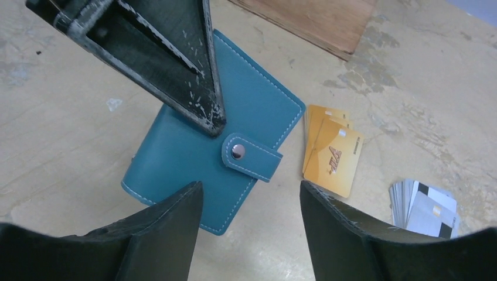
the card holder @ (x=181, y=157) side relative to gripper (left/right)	Left
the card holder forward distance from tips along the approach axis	0.5 in
